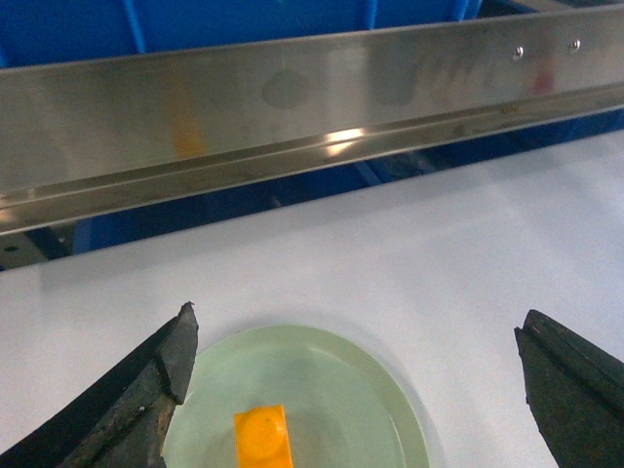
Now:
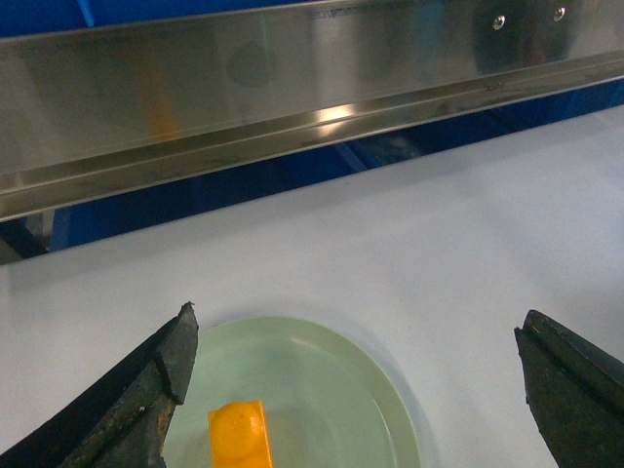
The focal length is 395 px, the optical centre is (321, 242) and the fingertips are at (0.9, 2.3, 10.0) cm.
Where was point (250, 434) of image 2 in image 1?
[275, 437]
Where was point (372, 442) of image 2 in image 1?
[383, 446]
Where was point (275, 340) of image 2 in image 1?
[293, 348]
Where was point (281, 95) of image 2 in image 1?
[309, 116]
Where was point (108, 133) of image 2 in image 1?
[132, 150]
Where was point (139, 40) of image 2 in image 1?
[173, 67]
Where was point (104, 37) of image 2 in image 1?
[136, 64]
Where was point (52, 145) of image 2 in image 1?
[76, 162]
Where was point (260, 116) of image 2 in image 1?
[289, 135]
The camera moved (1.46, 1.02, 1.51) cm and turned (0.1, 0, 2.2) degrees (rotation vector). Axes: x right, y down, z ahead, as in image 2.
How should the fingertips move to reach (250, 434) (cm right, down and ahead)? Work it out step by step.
Match in image 1: (275, 437)
Lens distortion: small
With the camera's turn undone = (275, 437) rotated by (-0.1, 0, -2.2) degrees = (282, 439)
Parallax in x = 282 − 250 = 32 px
Pixels from centre = 282 − 321 = -39 px
Depth = (focal length × move right − pixels from centre × move ahead) / parallax = (395 × 1.46 − (-39) × 1.51) / 32 = (576.7 − (-58.89)) / 32 = 635.59 / 32 = 19.9 cm
Right of the camera = (x − centre x) × depth / focal length = (250 − 321) × 19.9 / 395 = -3.6 cm
Down from the camera = (y − centre y) × depth / focal length = (434 − 242) × 19.9 / 395 = 9.7 cm
Offset = (right, down, depth) − fingertips = (-3.6, 9.7, 19.9) − (0.9, 2.3, 10.0) = (-4.5, 7.4, 9.9) cm
Between the fingers? no
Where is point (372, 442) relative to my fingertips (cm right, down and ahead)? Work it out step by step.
Match in image 1: (383, 446)
Lens distortion: small
With the camera's turn undone = (383, 446) rotated by (-0.1, 0, -2.2) degrees = (391, 444)
Parallax in x = 391 − 372 = 19 px
Pixels from centre = 391 − 321 = 70 px
Depth = (focal length × move right − pixels from centre × move ahead) / parallax = (395 × 1.46 − 70 × 1.51) / 19 = (576.7 − 105.7) / 19 = 471 / 19 = 24.8 cm
Right of the camera ≈ 3.3 cm
Down from the camera ≈ 12.7 cm
Offset = (right, down, depth) − fingertips = (3.3, 12.7, 24.8) − (0.9, 2.3, 10.0) = (2.4, 10.4, 14.8) cm
Between the fingers? no
